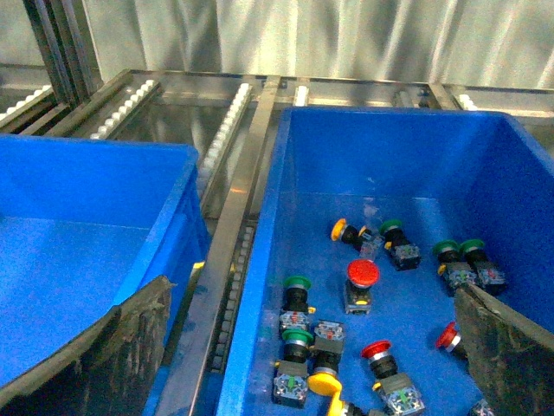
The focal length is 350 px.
The red button at (x=362, y=272) is positioned to the gripper's right.
The approach-axis offset between the TCP and the yellow button at (x=325, y=380) is 15 centimetres.
In the plane normal to the approach direction, the tool must move to align with the yellow button at (x=325, y=380) by 4 centimetres to the right and 27 centimetres down.
In this image, the depth of the red button at (x=362, y=272) is roughly 45 centimetres.
